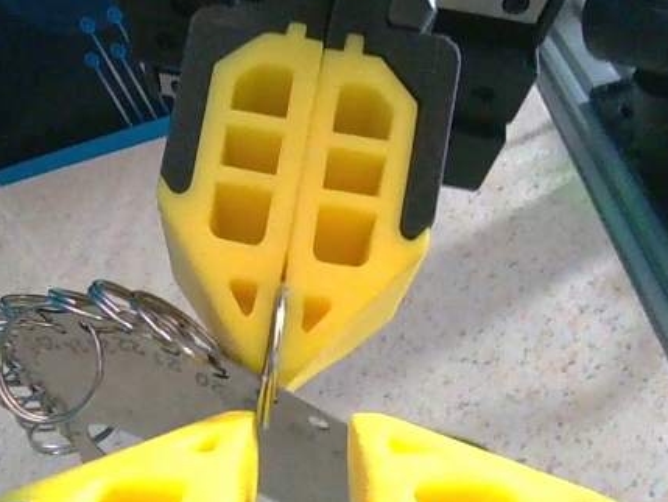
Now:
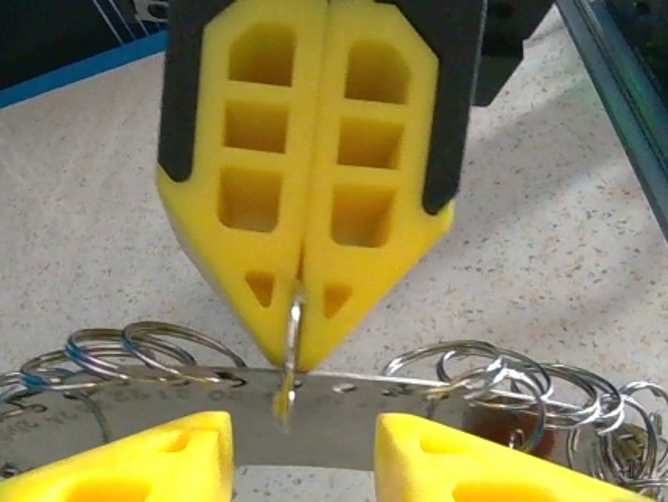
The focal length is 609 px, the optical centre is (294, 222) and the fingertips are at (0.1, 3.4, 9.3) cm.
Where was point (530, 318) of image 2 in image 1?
[525, 413]
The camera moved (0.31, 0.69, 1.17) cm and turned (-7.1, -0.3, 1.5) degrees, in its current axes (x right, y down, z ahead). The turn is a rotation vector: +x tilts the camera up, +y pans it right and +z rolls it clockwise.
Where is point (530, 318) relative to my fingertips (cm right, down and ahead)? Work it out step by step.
Same point in image 1: (525, 413)
Lens distortion: small
Corrected for the turn = (525, 413) rotated by (7.1, 0.3, -1.5) degrees = (526, 327)
Disparity in y = 327 - 318 = 9 px, too small to triangulate
Depth by eye ≈ 30.3 cm
Right of the camera = (x - centre x) × depth / focal length = (530 - 294) × 30.3 / 609 = 11.7 cm
Down from the camera = (y - centre y) × depth / focal length = (318 - 222) × 30.3 / 609 = 4.8 cm
Offset = (right, down, depth) - fingertips = (11.7, 4.8, 30.3) - (0.1, 3.4, 9.3) = (11.6, 1.4, 21.0) cm
Would closing now pinch that exact spot? no
